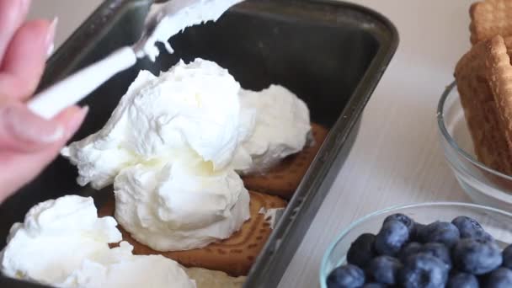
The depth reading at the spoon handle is 352mm.
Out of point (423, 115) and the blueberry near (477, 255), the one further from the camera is point (423, 115).
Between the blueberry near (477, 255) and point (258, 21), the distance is 190mm.
